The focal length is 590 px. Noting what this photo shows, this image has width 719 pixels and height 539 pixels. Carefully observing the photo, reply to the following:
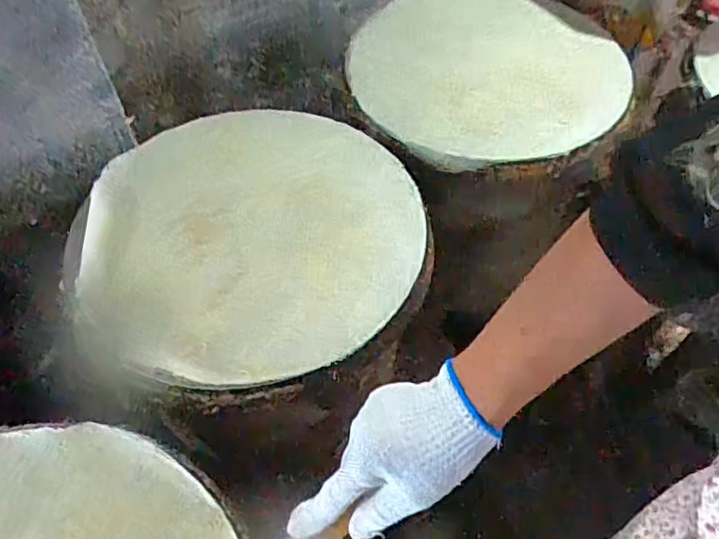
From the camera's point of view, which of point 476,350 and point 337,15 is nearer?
point 476,350

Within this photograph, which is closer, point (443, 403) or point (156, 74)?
point (443, 403)

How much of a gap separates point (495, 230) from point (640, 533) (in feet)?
1.41

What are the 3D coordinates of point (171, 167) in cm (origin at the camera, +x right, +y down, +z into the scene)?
(-22.4, -12.1, 70.2)

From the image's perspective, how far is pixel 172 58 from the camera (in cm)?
94.3

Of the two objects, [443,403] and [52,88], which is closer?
[443,403]

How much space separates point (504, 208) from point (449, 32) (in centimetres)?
33.6

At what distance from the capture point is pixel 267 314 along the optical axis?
1.913ft

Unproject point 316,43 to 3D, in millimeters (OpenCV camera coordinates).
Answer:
(-78, -411, 1070)

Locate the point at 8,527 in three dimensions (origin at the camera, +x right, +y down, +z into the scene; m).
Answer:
(-0.275, 0.202, 0.460)

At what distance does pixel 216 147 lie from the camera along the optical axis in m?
0.73

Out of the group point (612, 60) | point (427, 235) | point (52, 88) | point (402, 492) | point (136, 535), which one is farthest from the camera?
point (612, 60)

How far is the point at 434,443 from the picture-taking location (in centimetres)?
41.4

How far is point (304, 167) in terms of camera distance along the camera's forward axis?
694mm

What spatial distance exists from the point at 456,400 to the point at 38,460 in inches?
13.85

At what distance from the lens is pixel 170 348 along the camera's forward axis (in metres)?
0.56

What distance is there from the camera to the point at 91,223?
25.25 inches

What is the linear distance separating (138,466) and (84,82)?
0.51 meters

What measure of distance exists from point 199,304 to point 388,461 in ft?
0.88

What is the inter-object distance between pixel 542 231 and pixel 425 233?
0.25m

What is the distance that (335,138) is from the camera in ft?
2.42

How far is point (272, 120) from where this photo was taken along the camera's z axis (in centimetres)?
76.2

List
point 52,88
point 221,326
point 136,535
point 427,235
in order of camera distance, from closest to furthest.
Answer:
1. point 136,535
2. point 221,326
3. point 427,235
4. point 52,88
